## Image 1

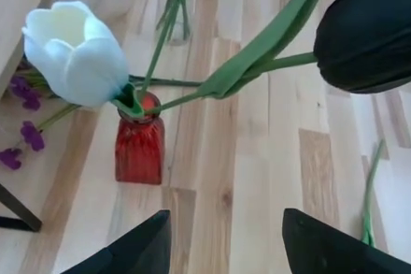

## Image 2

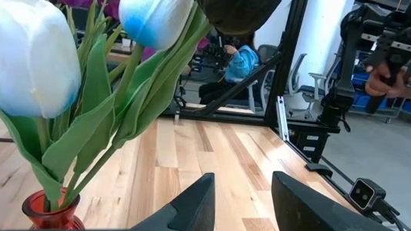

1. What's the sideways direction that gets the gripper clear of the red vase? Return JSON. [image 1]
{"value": "right"}
